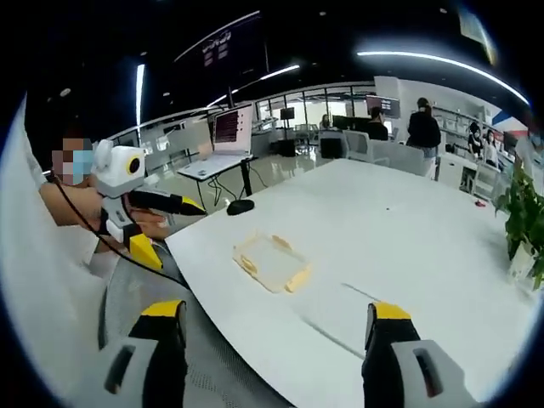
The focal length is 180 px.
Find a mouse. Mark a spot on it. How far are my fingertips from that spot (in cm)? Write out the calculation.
Where the fingertips would meet: pixel (288, 290), depth ≈ 12.8 cm
Mouse: pixel (236, 207), depth ≈ 60.7 cm
Forward = object depth − fingertip depth = 60.7 − 12.8 = 47.9 cm
Right of the fingertips ≈ -13.8 cm
Down from the fingertips ≈ -8.8 cm
Distance = √(forward² + right² + down²) = √(47.9² + (-13.8)² + (-8.8)²) = 50.6 cm
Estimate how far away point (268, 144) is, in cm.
482.6
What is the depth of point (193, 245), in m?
0.48
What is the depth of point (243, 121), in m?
0.70
